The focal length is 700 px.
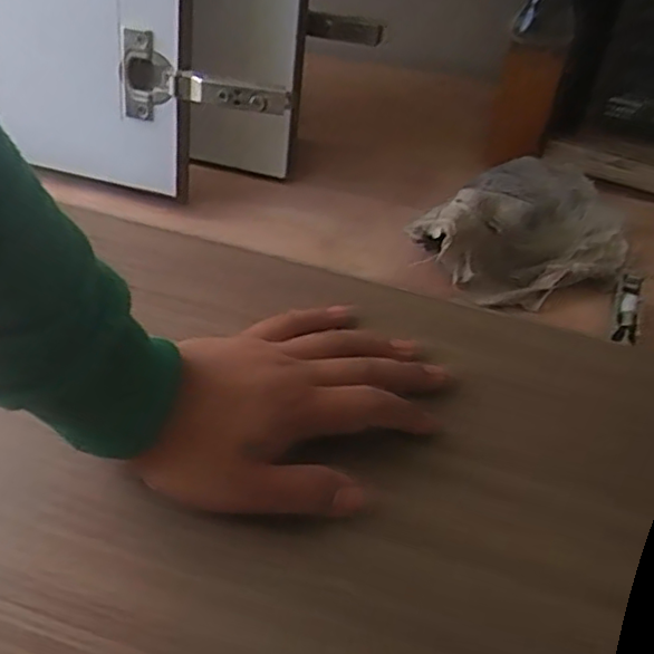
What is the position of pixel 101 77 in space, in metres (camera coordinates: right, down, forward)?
(-0.161, -0.178, 0.496)

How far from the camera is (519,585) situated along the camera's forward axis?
327 mm

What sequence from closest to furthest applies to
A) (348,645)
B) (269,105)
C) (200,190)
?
(348,645) → (269,105) → (200,190)

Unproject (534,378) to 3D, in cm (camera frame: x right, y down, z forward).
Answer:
(12.1, 3.0, 40.6)

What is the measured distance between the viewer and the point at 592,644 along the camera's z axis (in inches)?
12.09

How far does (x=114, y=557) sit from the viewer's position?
334 millimetres

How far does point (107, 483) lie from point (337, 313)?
161mm

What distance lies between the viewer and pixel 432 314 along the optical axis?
1.403 ft

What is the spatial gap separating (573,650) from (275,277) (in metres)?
0.267

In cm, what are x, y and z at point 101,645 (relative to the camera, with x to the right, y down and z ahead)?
(-10.1, 14.2, 31.0)

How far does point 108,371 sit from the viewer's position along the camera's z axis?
0.308 meters

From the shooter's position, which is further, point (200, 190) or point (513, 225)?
point (200, 190)

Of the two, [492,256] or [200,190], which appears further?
[200,190]

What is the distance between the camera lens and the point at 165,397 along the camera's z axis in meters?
0.328

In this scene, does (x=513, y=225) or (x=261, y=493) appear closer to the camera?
(x=261, y=493)

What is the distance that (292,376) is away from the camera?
35.5cm

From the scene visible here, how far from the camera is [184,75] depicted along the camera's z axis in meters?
0.473

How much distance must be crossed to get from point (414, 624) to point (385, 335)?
0.160m

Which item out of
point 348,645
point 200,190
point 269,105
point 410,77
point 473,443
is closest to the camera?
point 348,645

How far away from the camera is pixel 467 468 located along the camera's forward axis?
36.8 centimetres

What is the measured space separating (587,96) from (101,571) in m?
0.586

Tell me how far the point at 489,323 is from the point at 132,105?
295 millimetres

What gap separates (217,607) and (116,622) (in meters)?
0.045
